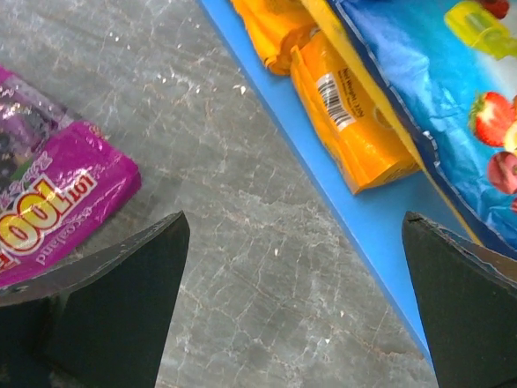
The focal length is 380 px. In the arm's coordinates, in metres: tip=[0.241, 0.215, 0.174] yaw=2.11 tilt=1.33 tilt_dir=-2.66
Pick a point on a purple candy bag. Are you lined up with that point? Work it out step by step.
Purple candy bag: at (32, 180)
Where the gripper would land, going straight down: (241, 287)
Offset right in the image: about -0.140 m
Offset up in the image: about 0.049 m
Image right, in the arm's axes = (cos(yaw), sin(yaw)) = (cos(2.11), sin(2.11)) = (-0.513, 0.858)
Image up, in the arm's axes = (-sin(yaw), cos(yaw)) = (-0.858, -0.513)
Move = offset right * image right + offset up * image up = -0.140 * (-0.513, 0.858) + 0.049 * (-0.858, -0.513) = (0.030, -0.145) m
Target = tip + move = (0.241, 0.215) + (0.030, -0.145) = (0.271, 0.070) m
Length of the move = sqrt(0.030^2 + (-0.145)^2) = 0.148 m
Lined up (within 0.02 m)? 0.148 >= 0.02, so no
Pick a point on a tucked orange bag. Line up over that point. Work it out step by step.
Tucked orange bag: at (358, 137)
Where the gripper would land, going straight down: (241, 287)
Offset right in the image: about 0.074 m
Offset up in the image: about 0.104 m
Image right, in the arm's axes = (cos(yaw), sin(yaw)) = (cos(2.11), sin(2.11)) = (-0.513, 0.858)
Image up, in the arm's axes = (-sin(yaw), cos(yaw)) = (-0.858, -0.513)
Move = offset right * image right + offset up * image up = 0.074 * (-0.513, 0.858) + 0.104 * (-0.858, -0.513) = (-0.127, 0.010) m
Target = tip + move = (0.241, 0.215) + (-0.127, 0.010) = (0.114, 0.225) m
Length of the move = sqrt((-0.127)^2 + 0.010^2) = 0.127 m
Lined up before the move (within 0.02 m)? 0.127 >= 0.02, so no
